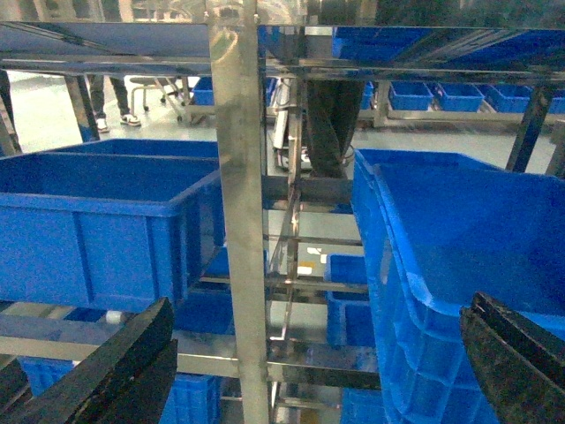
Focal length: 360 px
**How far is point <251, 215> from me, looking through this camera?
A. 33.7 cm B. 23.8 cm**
A

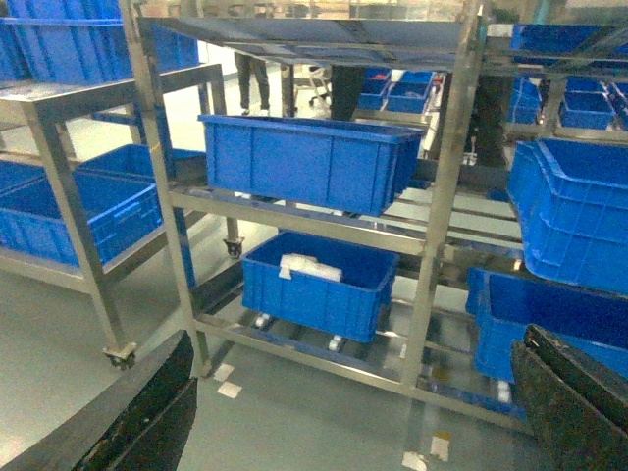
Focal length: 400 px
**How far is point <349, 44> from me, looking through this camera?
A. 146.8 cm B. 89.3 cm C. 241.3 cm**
B

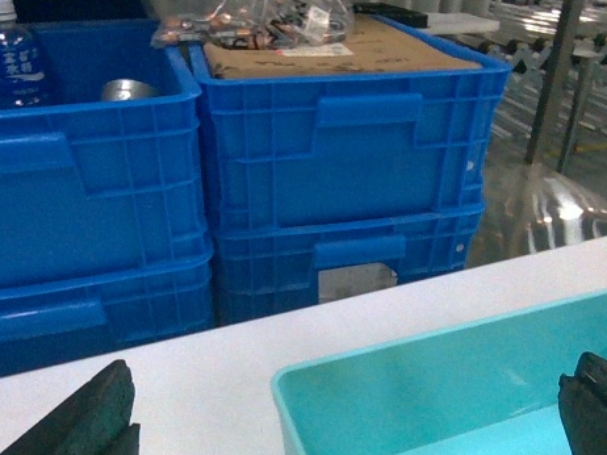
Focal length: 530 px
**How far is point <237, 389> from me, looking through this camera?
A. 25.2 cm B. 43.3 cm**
B

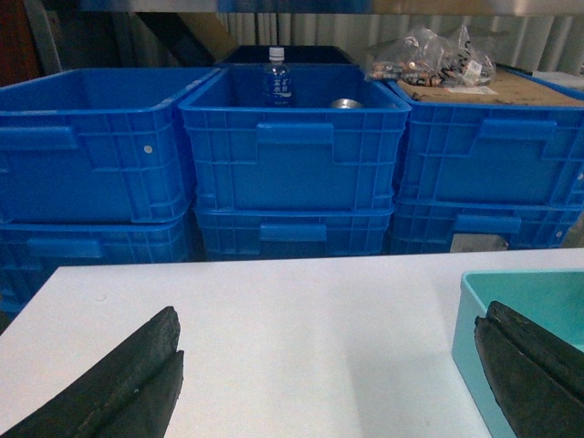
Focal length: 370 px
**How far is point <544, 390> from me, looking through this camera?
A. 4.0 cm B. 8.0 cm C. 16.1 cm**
B

